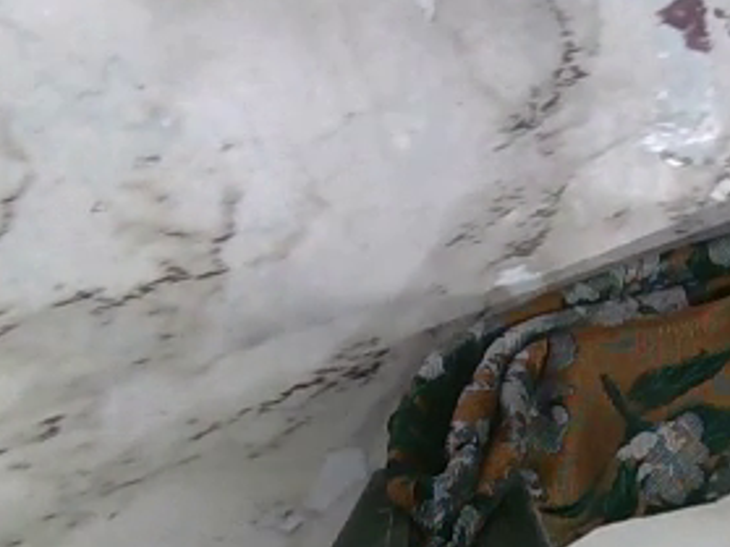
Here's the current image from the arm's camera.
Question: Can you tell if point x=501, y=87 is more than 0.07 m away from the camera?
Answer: Yep.

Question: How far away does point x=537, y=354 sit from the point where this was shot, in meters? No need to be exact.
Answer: 0.15

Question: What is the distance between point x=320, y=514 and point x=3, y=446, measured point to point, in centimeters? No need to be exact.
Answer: 5

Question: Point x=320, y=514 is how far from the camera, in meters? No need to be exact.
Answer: 0.16

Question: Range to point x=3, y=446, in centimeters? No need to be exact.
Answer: 15

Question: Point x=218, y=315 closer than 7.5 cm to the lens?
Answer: Nope.

